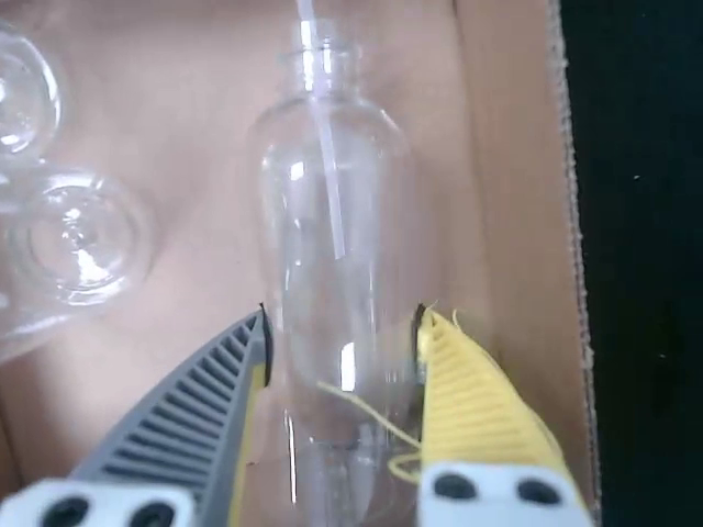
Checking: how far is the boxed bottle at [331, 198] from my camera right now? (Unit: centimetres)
About 13.6 cm

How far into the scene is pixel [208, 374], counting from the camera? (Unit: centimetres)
About 11.4 cm

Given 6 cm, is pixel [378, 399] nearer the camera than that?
No

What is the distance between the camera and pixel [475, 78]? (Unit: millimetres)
About 127 mm

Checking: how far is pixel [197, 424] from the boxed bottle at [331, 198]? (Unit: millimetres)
About 66 mm

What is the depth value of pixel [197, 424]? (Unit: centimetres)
About 10.0 cm

